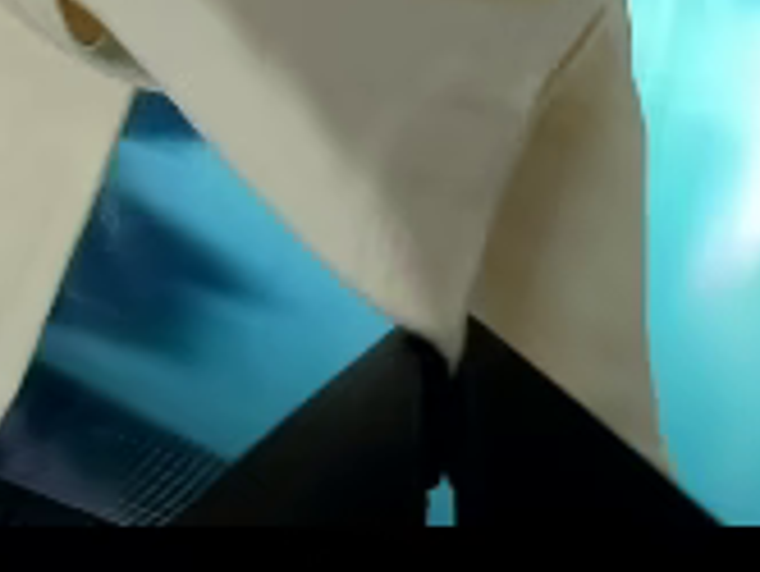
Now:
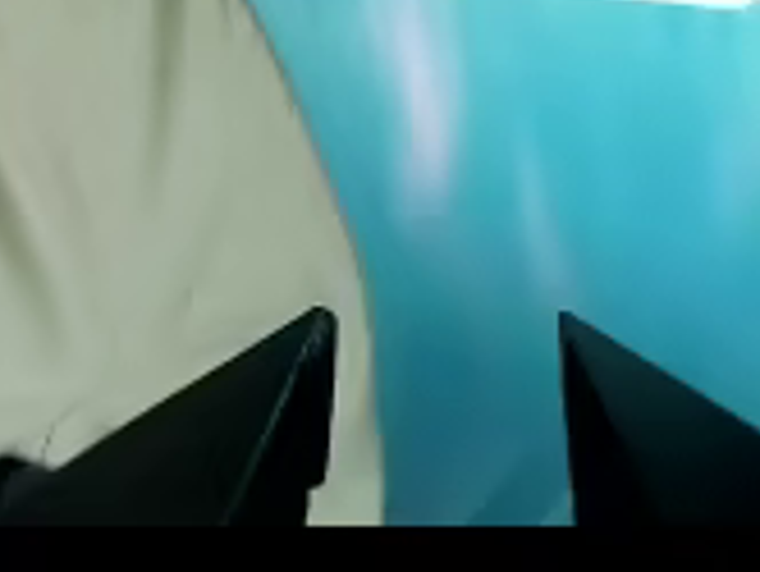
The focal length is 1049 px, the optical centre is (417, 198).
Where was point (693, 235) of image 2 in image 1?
out of view
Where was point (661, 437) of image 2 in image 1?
on the gripper
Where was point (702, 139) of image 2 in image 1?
out of view
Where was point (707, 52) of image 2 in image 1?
out of view
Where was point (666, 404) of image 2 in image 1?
on the gripper
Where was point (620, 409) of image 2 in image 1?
on the gripper
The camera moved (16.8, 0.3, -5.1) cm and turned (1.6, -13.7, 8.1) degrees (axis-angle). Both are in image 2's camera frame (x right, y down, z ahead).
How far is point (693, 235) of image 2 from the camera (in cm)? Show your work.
Same point in image 1: out of view, so can't triangulate
Depth by eye: about 28.9 cm
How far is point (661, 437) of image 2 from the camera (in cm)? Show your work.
Same point in image 1: it moves with the camera, so can't triangulate
Depth by eye: about 11.2 cm
